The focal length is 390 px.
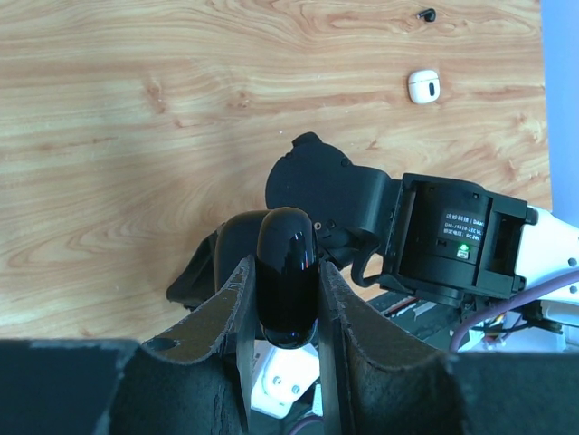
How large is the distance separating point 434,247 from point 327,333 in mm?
165

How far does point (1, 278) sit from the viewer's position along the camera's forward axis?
0.308m

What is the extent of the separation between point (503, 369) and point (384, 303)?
543mm

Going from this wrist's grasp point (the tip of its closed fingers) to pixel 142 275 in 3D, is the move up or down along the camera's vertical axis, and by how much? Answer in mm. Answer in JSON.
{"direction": "down", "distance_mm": 36}

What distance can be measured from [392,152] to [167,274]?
0.341 m

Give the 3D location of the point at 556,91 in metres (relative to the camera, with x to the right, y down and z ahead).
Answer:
(0.546, -0.256, 0.788)

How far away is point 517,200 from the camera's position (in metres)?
0.251

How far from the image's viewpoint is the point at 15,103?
308mm

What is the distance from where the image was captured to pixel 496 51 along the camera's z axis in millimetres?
678

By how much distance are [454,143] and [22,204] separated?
1.906ft

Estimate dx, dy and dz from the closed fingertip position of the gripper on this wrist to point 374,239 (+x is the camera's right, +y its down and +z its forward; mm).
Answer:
(51, -6, 85)

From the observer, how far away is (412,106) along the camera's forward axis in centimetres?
56.2

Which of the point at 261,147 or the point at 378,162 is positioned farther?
the point at 378,162

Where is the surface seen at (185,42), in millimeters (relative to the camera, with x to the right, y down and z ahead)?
(-100, -170, 380)

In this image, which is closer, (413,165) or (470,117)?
(413,165)

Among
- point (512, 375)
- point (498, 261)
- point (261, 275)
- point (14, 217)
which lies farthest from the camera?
point (14, 217)

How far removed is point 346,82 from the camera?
49.3 cm

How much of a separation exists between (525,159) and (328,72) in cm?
49.4

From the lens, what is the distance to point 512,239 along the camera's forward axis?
9.82 inches

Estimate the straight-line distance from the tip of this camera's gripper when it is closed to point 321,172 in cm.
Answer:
8.5

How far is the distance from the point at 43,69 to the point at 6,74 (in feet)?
0.086

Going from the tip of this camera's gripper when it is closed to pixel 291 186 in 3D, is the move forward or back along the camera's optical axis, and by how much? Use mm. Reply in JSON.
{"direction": "forward", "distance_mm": 76}

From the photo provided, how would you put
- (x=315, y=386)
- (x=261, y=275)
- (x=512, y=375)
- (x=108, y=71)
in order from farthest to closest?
(x=315, y=386)
(x=108, y=71)
(x=261, y=275)
(x=512, y=375)

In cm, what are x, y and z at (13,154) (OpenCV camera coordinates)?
(-21.8, -5.0, 30.8)

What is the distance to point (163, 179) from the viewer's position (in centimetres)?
37.4

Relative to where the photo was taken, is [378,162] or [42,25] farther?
[378,162]

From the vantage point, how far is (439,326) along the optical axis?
61.7 centimetres
